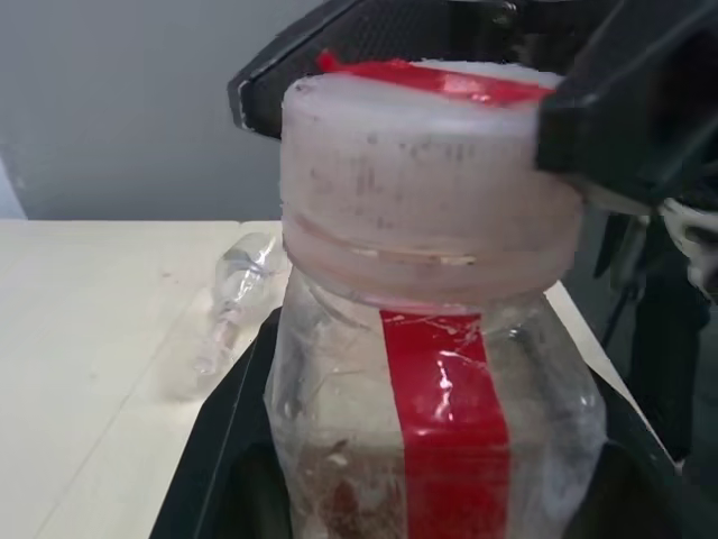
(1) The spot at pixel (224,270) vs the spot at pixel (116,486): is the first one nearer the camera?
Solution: No
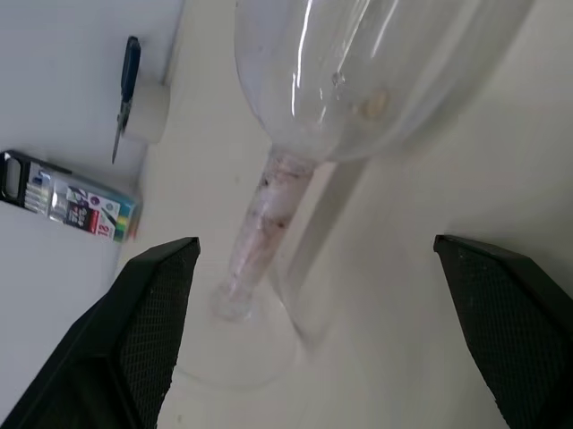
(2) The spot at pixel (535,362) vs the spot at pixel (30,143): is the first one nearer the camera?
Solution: Yes
